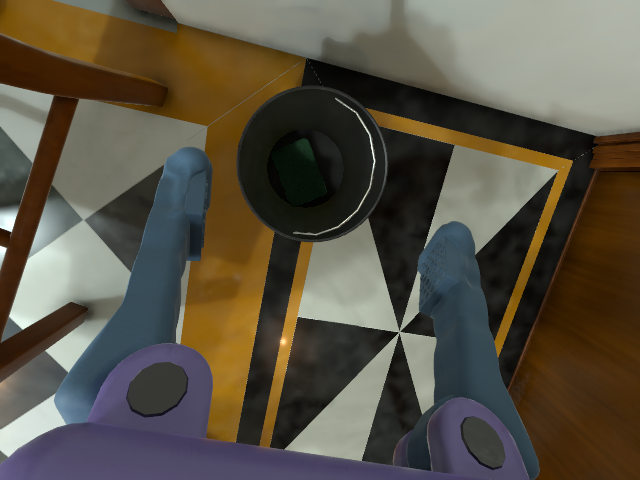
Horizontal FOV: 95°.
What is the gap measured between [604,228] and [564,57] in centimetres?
35.6

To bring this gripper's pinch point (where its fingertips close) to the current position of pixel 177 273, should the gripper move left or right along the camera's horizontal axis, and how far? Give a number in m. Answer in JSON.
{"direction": "left", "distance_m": 0.039}

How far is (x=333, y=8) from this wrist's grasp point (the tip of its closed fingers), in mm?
295

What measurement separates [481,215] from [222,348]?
1.809 feet

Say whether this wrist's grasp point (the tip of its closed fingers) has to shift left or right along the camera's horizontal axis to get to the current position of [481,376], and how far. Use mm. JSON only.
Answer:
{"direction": "right", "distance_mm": 39}

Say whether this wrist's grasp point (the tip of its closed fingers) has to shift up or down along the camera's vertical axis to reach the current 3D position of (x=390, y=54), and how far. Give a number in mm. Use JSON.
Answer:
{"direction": "up", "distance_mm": 234}

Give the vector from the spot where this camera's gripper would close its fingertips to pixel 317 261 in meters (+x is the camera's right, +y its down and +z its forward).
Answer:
(-0.007, 0.052, 0.407)

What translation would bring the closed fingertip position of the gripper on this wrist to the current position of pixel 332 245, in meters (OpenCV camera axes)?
(0.020, 0.023, 0.403)

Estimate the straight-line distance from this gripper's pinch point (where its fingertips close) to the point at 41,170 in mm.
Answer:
345

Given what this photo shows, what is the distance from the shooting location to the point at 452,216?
1.789 ft

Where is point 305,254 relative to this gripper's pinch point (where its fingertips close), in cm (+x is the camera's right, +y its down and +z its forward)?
(-2.9, 3.9, 40.2)

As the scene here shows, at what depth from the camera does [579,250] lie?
549 mm

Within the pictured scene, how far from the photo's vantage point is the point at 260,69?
463mm

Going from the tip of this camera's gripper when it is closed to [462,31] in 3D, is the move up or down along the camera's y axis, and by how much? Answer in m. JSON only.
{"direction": "up", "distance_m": 0.203}

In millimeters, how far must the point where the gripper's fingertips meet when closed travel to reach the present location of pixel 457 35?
308

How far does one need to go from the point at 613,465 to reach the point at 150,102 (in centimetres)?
86.8

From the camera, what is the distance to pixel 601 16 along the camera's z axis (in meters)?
0.24

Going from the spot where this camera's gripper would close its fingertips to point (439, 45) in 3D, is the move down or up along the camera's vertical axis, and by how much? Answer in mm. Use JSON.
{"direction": "up", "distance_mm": 213}

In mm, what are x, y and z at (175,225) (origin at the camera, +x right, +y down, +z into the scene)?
(-43, -4, 87)

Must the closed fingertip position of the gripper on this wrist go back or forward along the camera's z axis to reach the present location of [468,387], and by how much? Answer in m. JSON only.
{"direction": "back", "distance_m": 0.061}
